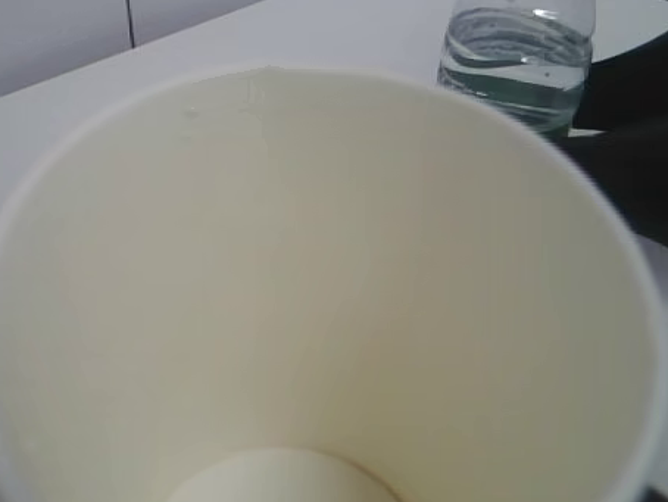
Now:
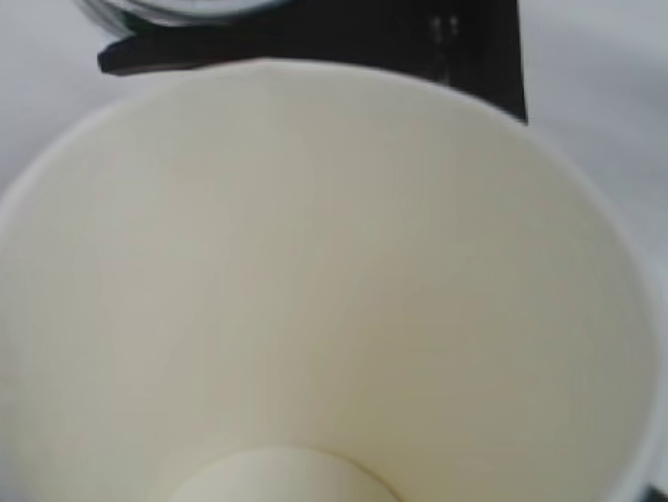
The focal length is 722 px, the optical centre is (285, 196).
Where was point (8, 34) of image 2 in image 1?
[35, 132]
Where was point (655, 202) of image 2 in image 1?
[662, 297]
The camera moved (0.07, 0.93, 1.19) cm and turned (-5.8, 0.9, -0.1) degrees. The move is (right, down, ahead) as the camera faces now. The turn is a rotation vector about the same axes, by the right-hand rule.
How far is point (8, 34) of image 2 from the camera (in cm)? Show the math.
Same point in image 1: (35, 132)
Lens distortion: small
Corrected for the turn = (35, 132) rotated by (5.8, -0.9, 0.1) degrees = (19, 56)
Disparity in y = 56 - 34 = 22 px
Pixels from centre = 56 - 196 = -140 px
Depth = (focal length * move down - pixels from centre * move ahead) / disparity = (722 * 0.93 - (-140) * 1.19) / 22 = (671.46 - (-166.6)) / 22 = 838.06 / 22 = 38.1 cm
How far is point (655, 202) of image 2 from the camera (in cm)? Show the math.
Same point in image 1: (662, 297)
Lens distortion: small
Corrected for the turn = (662, 297) rotated by (5.8, -0.9, 0.1) degrees = (644, 223)
Disparity in y = 223 - 202 = 21 px
Pixels from centre = 223 - 196 = 27 px
Depth = (focal length * move down - pixels from centre * move ahead) / disparity = (722 * 0.93 - 27 * 1.19) / 21 = (671.46 - 32.13) / 21 = 639.33 / 21 = 30.4 cm
